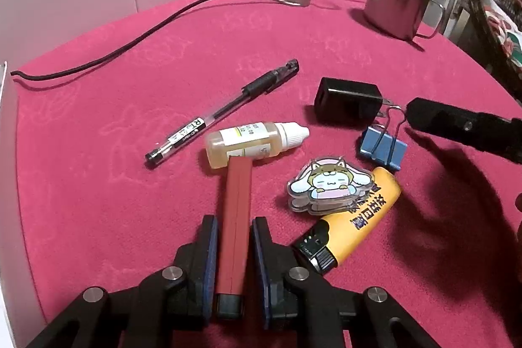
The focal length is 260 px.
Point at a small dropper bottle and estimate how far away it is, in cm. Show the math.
Location: (257, 143)
Edges: (253, 123), (261, 158)
Span in pixels = sqrt((261 - 253)^2 + (158 - 123)^2) = 36 px
Actual span ≈ 2.0 cm
Distance from the camera = focal length * actual span / span in pixels = 260 * 2.0 / 36 = 14.4 cm
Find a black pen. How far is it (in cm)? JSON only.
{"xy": [223, 114], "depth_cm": 16.7}
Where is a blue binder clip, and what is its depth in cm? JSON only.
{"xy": [383, 148], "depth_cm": 14.8}
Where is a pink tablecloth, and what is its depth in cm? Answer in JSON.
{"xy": [160, 66], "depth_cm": 20.4}
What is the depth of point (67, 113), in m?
0.170
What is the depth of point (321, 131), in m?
0.167
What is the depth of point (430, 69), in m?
0.237
